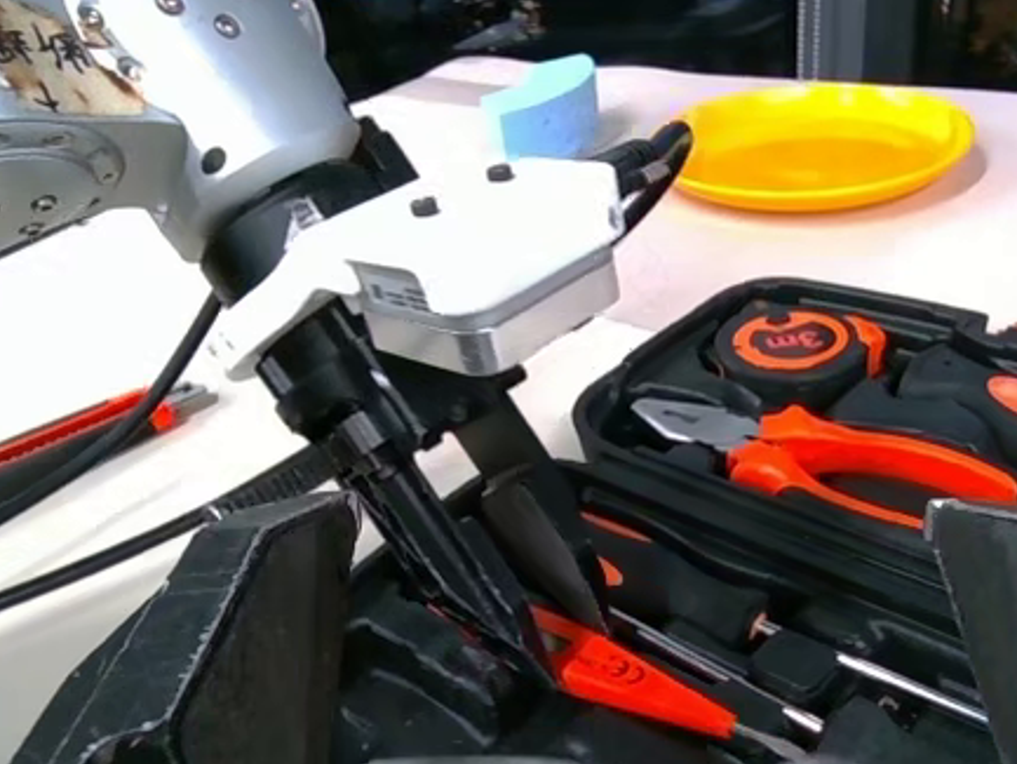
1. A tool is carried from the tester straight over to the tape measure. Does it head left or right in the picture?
Right.
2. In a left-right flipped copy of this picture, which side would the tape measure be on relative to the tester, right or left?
Left.
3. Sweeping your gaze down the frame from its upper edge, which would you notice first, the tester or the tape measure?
The tape measure.
